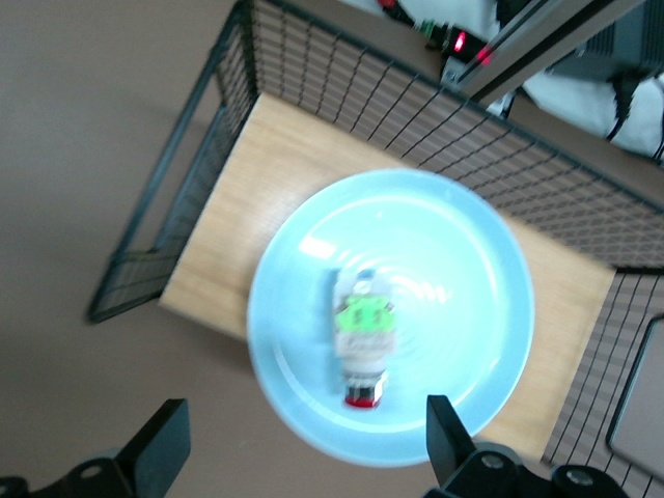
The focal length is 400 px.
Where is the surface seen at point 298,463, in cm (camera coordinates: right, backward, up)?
(-3.9, -42.5, -22.3)

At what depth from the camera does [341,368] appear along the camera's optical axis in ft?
0.801

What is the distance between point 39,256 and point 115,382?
141 mm

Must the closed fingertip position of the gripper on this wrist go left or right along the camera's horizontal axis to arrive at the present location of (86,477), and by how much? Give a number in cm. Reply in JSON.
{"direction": "left", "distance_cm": 5.2}

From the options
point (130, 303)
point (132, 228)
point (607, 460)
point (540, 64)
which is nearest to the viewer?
point (132, 228)

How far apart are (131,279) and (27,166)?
28.7cm

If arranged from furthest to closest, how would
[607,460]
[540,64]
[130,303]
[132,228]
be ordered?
[540,64]
[607,460]
[130,303]
[132,228]

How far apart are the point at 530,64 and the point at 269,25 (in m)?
0.256

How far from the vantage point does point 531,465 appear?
0.301m

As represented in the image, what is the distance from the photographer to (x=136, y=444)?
116mm

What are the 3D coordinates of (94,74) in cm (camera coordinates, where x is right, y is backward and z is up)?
(-23.4, -38.8, 17.5)

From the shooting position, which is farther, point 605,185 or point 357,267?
point 357,267

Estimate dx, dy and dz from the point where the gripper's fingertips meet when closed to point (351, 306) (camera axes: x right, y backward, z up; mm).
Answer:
(20, -75, 31)

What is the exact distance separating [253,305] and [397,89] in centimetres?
15.2

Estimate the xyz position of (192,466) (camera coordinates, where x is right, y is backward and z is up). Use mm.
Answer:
(-146, -407, -217)

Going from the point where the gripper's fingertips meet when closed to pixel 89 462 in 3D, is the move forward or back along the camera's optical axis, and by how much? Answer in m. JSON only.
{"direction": "back", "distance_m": 0.059}

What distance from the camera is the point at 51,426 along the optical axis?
15.16 inches

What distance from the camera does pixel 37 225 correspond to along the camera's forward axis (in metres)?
0.382

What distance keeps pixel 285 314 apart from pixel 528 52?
295mm

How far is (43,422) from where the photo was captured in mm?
384

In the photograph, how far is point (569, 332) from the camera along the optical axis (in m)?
0.298

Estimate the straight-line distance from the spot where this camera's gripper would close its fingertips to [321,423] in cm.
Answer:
10.2

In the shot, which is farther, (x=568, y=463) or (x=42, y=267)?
(x=42, y=267)

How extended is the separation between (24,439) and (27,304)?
129 mm

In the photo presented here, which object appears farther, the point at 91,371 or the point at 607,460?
the point at 91,371

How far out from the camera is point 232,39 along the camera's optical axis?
180mm

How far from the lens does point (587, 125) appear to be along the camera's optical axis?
0.481 metres
